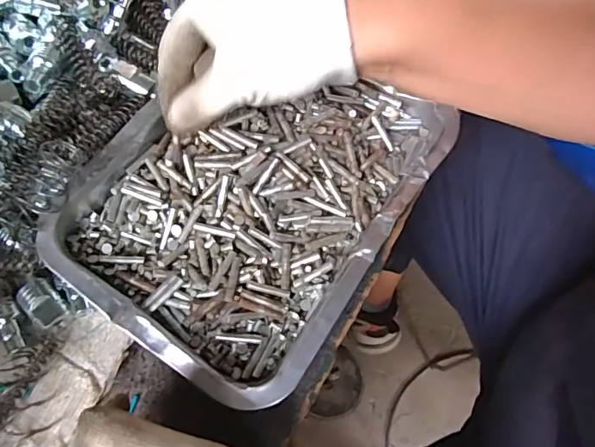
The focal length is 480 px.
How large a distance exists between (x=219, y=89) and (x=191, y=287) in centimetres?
11.5

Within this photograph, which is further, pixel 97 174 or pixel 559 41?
pixel 97 174

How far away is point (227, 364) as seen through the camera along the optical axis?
27.3cm

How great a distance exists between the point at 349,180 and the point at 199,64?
11.7cm

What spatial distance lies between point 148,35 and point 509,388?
39.8cm

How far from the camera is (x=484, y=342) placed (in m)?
0.489

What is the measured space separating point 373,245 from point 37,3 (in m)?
0.298

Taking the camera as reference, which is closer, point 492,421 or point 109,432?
point 109,432

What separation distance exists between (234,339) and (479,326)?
1.006 feet

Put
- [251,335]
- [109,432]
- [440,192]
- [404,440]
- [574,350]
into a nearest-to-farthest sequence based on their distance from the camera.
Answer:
[109,432], [251,335], [574,350], [440,192], [404,440]

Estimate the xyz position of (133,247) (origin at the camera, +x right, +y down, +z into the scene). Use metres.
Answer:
(-0.105, 0.015, 0.301)

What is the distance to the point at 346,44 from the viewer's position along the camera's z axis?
9.70 inches

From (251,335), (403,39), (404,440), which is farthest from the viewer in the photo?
(404,440)

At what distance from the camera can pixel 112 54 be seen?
0.339 m

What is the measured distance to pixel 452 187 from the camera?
0.501 metres

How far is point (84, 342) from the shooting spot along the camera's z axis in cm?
28.7

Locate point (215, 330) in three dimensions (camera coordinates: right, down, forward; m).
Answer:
(-0.049, 0.063, 0.281)

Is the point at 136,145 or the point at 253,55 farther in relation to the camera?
the point at 136,145

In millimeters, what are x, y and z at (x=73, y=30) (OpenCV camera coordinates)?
(-170, -147, 353)

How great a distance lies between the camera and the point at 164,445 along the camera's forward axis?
19.9cm

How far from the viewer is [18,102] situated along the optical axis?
31.7 centimetres

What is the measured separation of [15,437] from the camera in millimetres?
263

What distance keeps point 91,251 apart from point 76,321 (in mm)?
46
